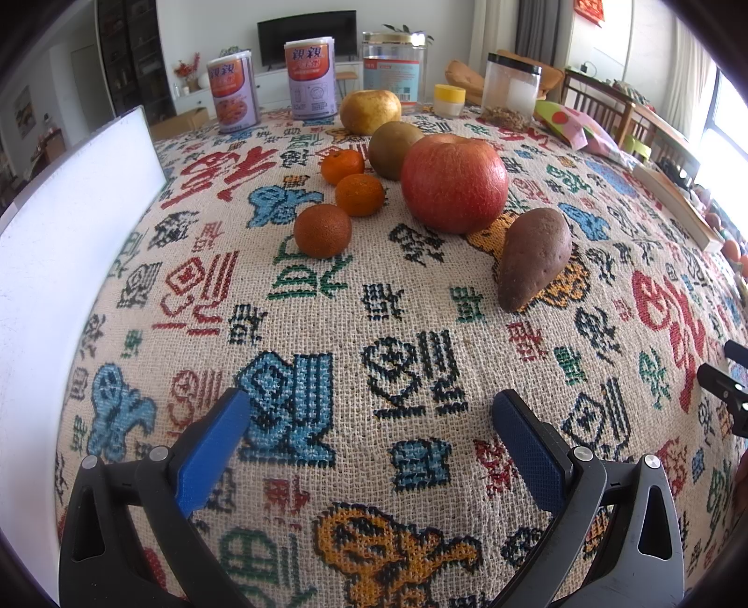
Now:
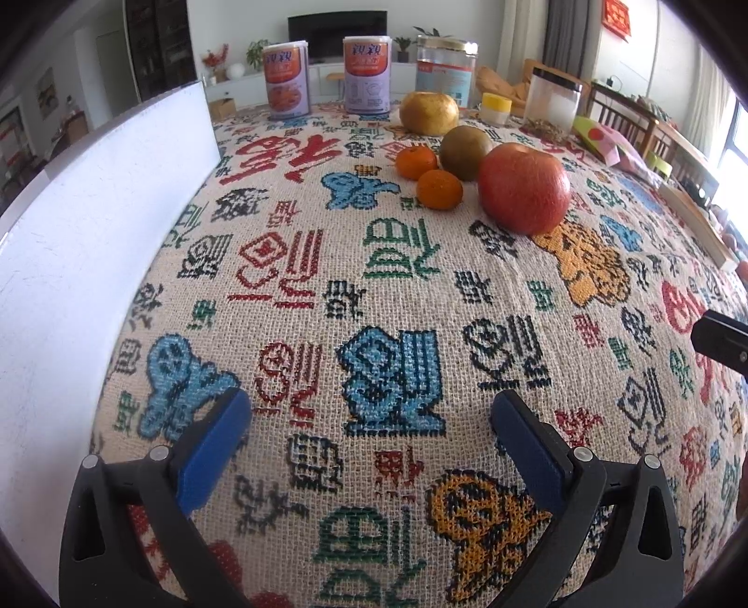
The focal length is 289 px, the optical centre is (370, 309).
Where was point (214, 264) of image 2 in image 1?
[144, 294]
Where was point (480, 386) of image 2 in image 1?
[377, 414]
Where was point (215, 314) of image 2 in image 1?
[141, 343]
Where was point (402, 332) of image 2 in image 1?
[297, 357]
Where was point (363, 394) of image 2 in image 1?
[256, 420]
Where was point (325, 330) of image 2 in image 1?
[226, 356]
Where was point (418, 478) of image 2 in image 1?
[304, 508]
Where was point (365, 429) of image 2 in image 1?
[256, 455]
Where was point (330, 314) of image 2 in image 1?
[232, 340]
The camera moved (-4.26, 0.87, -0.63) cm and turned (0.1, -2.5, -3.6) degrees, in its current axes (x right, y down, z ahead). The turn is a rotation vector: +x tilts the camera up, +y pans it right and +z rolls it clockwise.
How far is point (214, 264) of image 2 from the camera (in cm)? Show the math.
In image 1: (144, 294)
Lens distortion: too large to triangulate
Depth ≈ 15.8 cm
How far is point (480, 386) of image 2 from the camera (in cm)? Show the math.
In image 1: (377, 414)
Lens distortion: too large to triangulate
Depth ≈ 11.5 cm
